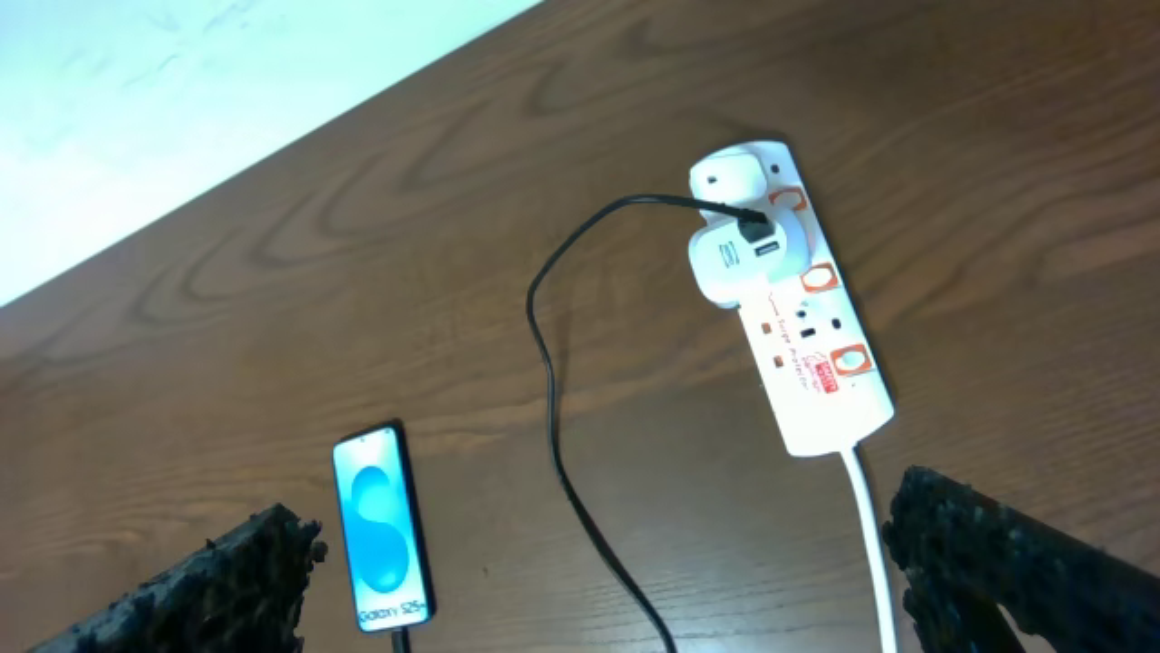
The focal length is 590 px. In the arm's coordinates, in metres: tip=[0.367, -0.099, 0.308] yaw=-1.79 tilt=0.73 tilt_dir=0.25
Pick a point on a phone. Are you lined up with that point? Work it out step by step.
Phone: at (372, 465)
Spot straight below the gripper: (760, 473)
Error right in the image ~ -0.313 m
Error up in the image ~ 0.000 m
Image right, in the arm's axes = (cos(yaw), sin(yaw)) = (cos(-1.79), sin(-1.79)) = (-0.217, -0.976)
Image up, in the arm's axes = (-sin(yaw), cos(yaw)) = (0.976, -0.217)
Move = error right * image right + error up * image up = -0.313 * (-0.217, -0.976) + 0.000 * (0.976, -0.217) = (0.068, 0.305) m
New position = tip + move = (0.367, -0.099) + (0.068, 0.305) = (0.435, 0.206) m
Length of the move = sqrt(0.068**2 + 0.305**2) = 0.312 m
Lined up (within 0.02 m)? 0.312 >= 0.02, so no
